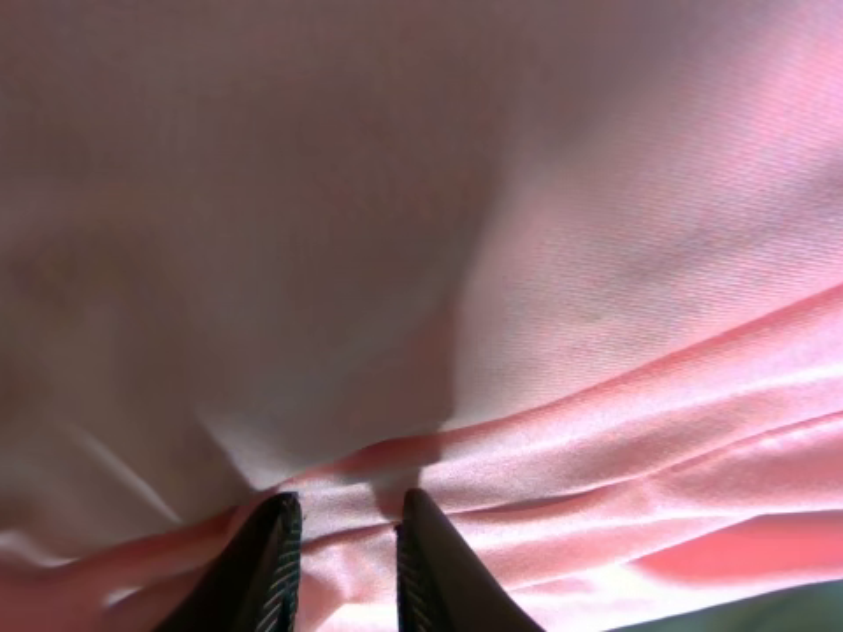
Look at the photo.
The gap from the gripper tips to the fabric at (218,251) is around 0.05 metres.
